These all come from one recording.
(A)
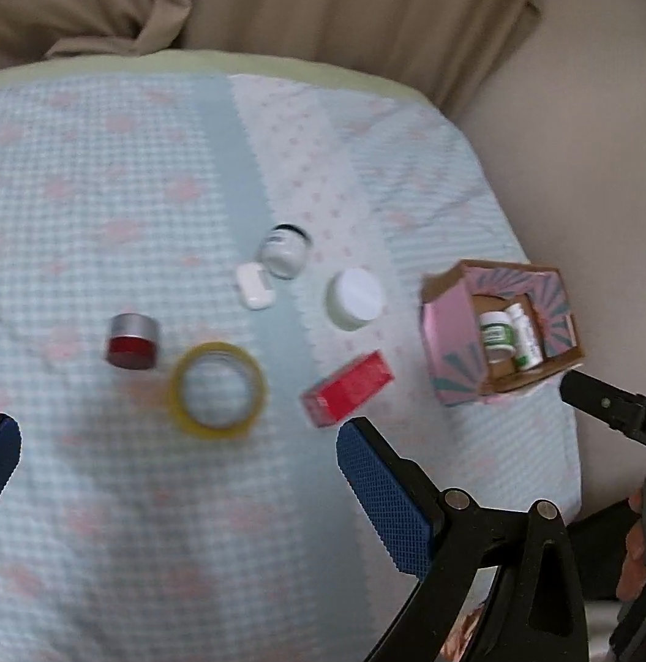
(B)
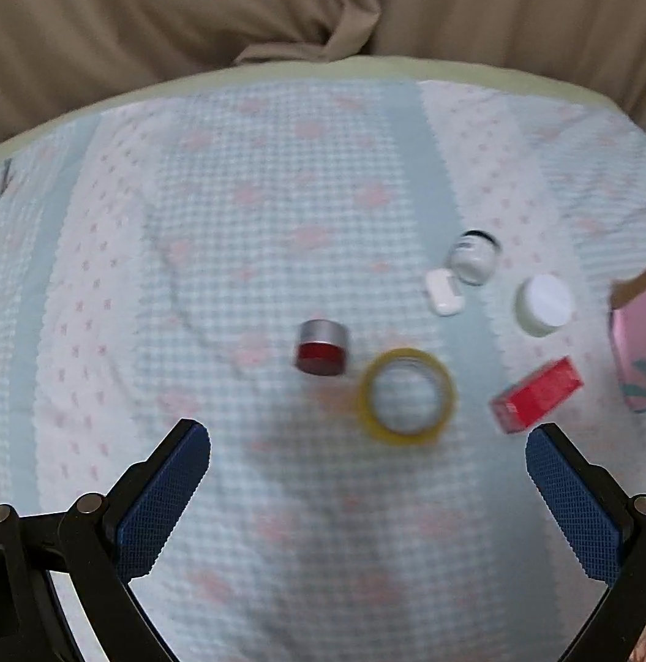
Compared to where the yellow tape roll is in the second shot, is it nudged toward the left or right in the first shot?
left
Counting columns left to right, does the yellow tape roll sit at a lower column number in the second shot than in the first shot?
no
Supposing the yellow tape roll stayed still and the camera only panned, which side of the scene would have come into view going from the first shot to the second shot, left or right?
left
